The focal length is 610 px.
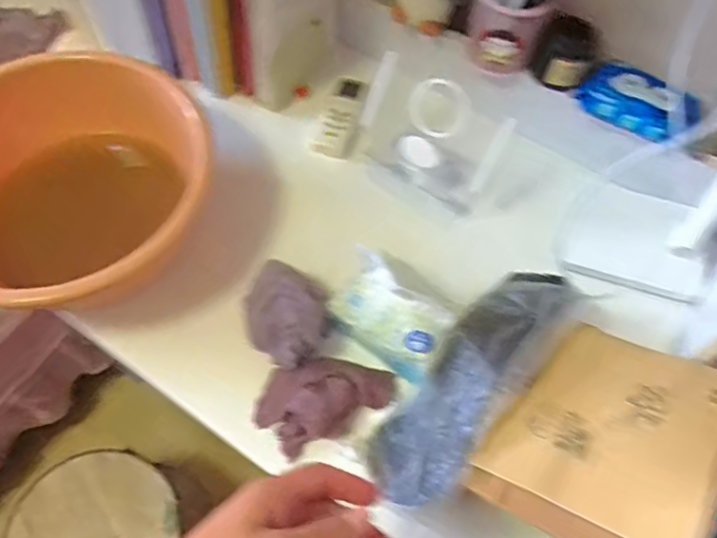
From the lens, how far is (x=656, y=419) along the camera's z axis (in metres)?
0.543

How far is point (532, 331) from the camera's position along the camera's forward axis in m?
0.603

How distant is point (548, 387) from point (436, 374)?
10.6cm

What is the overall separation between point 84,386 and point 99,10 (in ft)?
2.687

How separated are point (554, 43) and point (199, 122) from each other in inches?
16.29

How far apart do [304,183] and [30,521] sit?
760 mm

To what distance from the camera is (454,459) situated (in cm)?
55.1

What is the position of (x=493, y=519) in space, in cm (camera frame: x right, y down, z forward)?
(12.5, 23.3, 56.3)

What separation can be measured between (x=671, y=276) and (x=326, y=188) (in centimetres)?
42.0

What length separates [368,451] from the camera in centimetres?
59.1

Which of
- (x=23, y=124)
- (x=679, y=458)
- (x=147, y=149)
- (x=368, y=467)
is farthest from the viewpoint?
(x=147, y=149)

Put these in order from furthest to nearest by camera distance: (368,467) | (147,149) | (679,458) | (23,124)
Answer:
(147,149), (23,124), (368,467), (679,458)

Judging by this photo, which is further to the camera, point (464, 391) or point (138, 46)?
point (138, 46)

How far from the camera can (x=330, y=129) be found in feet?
2.586

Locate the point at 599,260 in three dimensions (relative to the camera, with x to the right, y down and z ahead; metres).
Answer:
(0.288, -0.010, 0.724)

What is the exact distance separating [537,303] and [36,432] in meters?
1.099

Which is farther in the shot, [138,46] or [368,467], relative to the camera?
[138,46]

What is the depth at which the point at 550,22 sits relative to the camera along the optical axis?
2.237ft

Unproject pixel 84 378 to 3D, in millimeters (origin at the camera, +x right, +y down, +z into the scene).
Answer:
(-585, 234, 1293)

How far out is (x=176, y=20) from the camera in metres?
0.757

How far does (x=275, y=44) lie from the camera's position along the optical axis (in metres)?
0.725

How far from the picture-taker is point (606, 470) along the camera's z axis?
0.525 meters

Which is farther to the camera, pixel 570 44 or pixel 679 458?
pixel 570 44
